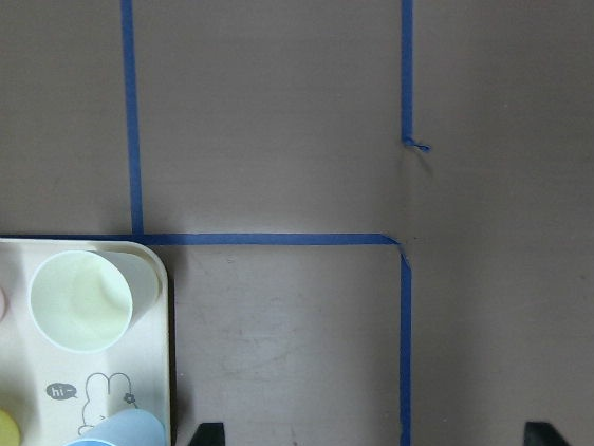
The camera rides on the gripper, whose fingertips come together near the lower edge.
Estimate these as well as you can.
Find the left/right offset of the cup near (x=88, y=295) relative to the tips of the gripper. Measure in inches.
9.5 in to the left, approximately.
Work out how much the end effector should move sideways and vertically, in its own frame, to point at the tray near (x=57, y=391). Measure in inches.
The in-plane displacement from the gripper axis to the tray near (x=57, y=391) amounts to 11.0 in to the left and 4.0 in down.
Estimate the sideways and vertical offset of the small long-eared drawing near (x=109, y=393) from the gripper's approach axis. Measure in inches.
The gripper should go 9.0 in to the left and 4.1 in down.
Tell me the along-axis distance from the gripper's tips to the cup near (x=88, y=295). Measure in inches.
11.0 in or so.
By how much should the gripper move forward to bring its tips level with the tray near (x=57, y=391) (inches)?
Roughly 11.1 in ahead of the tips.
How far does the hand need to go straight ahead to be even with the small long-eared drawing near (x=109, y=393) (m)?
0.283 m or so.
